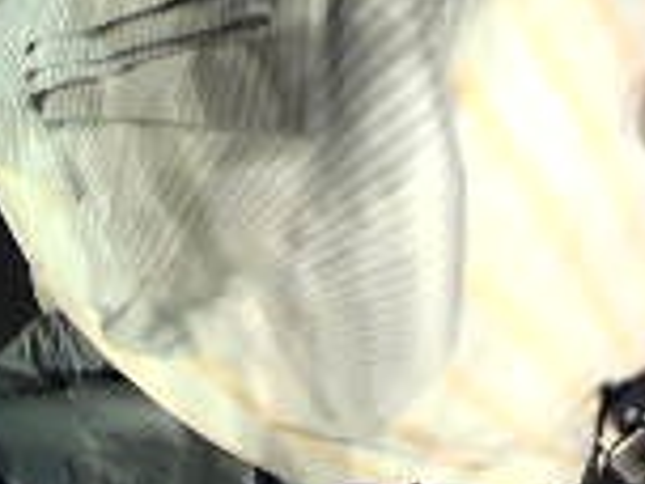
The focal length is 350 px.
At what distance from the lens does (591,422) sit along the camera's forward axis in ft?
0.908

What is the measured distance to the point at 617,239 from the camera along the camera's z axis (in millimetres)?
200

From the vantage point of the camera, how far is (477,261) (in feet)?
0.705

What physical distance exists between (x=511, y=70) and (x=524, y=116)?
3.2 cm

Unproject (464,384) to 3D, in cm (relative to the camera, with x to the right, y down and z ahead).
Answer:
(10.4, 11.9, 25.2)

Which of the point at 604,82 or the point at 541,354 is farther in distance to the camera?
the point at 541,354

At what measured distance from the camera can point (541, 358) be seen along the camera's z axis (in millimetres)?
240

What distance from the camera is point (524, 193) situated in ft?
0.647

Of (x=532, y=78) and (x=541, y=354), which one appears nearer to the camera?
(x=532, y=78)

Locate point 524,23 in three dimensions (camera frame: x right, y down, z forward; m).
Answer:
(0.122, -0.137, 0.162)

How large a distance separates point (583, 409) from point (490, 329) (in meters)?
0.179

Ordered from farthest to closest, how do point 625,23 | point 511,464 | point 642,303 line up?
point 511,464 → point 642,303 → point 625,23

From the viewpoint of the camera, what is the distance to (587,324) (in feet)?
0.744

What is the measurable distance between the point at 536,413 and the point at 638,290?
149mm

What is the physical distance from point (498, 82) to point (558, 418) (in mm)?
321

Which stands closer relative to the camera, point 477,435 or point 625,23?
point 625,23

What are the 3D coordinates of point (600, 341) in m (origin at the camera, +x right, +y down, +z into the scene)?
(0.230, 0.104, 0.232)

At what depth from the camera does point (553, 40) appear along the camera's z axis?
162 millimetres

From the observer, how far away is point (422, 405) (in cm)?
26.3

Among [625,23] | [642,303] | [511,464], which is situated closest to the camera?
[625,23]

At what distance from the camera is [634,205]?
18.9 centimetres

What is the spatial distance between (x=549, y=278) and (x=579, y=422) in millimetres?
208

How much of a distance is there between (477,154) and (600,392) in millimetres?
288
